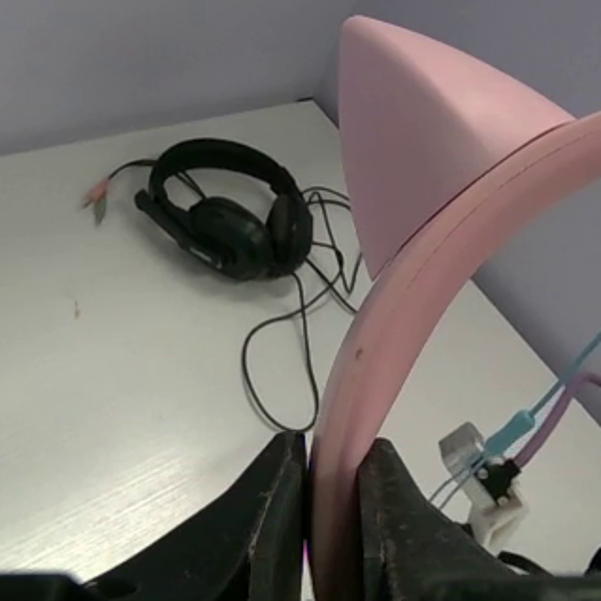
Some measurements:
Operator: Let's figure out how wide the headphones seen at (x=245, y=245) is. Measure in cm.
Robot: Roughly 18.5 centimetres.
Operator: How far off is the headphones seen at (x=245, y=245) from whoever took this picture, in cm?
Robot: Roughly 70.0 centimetres.
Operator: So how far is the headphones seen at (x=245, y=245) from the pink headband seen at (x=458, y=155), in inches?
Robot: Roughly 23.0 inches.
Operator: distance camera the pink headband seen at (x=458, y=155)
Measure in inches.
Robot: Roughly 5.3 inches.
